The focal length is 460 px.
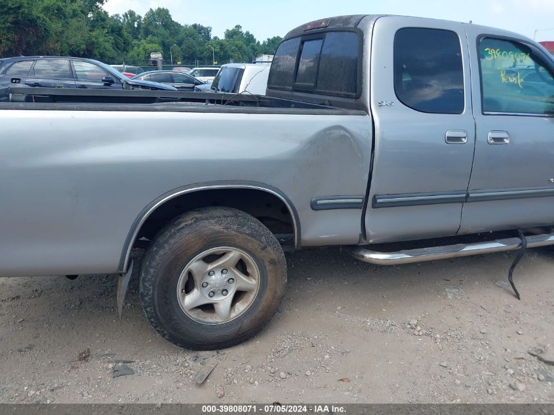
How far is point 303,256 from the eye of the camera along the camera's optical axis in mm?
4270

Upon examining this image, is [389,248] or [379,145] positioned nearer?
[379,145]

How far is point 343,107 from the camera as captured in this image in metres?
3.24

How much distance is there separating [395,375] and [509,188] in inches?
64.6

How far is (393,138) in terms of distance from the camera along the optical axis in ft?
9.59

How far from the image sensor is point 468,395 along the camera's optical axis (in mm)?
2574

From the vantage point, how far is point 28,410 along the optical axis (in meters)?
2.40

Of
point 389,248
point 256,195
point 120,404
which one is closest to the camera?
point 120,404

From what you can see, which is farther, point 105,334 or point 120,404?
point 105,334

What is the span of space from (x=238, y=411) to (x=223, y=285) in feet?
2.35

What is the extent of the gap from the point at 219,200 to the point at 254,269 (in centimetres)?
49

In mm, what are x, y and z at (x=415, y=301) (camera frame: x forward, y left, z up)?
(3553, -1059, -718)

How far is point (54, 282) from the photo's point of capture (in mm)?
3674

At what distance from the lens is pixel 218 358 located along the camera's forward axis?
2861 millimetres

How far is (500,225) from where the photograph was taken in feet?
11.5

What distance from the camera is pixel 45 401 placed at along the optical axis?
8.09 ft

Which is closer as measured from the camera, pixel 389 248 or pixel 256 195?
pixel 256 195

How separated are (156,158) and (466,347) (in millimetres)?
2255

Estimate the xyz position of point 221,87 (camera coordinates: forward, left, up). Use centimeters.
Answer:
(856, 103, 221)

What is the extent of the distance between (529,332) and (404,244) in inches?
52.7

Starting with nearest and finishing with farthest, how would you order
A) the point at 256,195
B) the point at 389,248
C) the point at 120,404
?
the point at 120,404, the point at 256,195, the point at 389,248

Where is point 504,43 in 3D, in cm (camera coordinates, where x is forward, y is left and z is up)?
(338, -166, 120)

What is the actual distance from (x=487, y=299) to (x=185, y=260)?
237 centimetres
